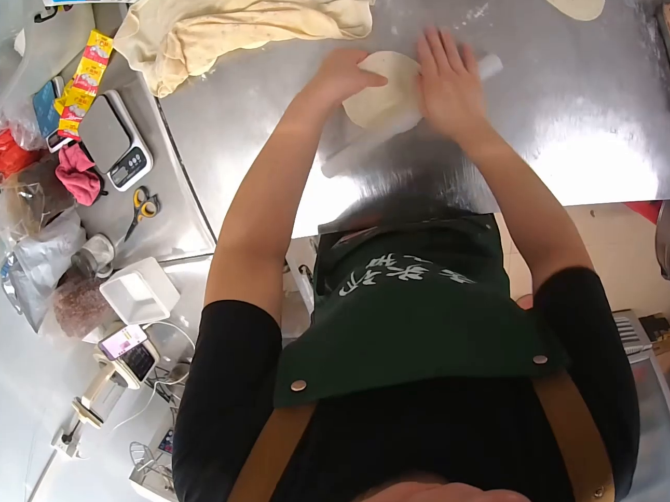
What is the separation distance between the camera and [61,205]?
0.598 meters

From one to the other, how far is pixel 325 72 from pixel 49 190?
750 millimetres

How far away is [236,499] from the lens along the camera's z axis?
0.549 ft

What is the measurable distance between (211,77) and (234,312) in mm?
400

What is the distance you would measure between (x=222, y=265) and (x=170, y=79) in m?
0.345

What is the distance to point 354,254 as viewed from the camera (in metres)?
0.491

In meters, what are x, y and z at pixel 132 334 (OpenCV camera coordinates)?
(-0.605, 0.245, 0.787)

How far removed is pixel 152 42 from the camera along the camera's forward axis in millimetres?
404

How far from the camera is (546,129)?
388 mm

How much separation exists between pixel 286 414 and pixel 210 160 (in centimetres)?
46.6

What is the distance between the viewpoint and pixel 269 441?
0.640 ft

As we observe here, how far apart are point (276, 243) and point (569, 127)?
1.558 feet

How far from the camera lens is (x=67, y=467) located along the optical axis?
21.98 inches

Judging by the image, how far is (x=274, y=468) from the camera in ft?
0.594

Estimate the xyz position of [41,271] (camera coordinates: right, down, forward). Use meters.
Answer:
(-0.753, 0.041, 0.556)

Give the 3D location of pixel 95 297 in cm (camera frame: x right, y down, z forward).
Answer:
(-64.8, 11.9, 67.6)

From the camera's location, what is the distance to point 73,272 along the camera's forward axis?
0.653m
